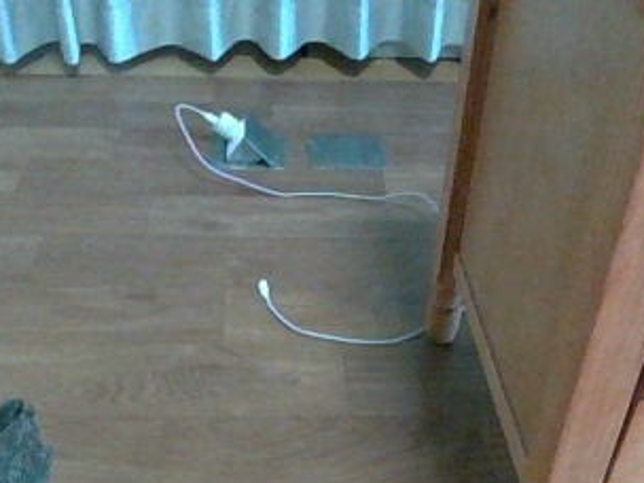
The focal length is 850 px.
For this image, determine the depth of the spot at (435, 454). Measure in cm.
82.4 cm or so.
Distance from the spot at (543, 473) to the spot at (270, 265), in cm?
They're about 58.9 cm apart.
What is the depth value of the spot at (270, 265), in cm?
I'd say 109.2 cm.
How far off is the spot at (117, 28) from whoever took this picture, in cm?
I'd say 156.6 cm.
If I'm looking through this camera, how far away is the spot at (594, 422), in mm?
That's 510 mm.
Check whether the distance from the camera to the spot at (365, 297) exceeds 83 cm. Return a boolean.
True
